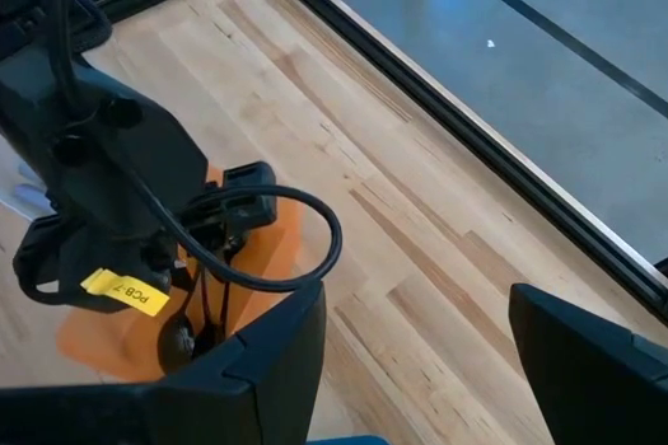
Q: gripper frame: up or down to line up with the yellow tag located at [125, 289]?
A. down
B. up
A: A
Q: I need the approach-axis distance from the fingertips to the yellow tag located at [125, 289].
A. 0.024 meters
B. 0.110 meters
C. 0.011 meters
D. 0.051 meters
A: B
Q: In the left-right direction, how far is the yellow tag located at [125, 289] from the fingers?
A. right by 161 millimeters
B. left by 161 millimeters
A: B
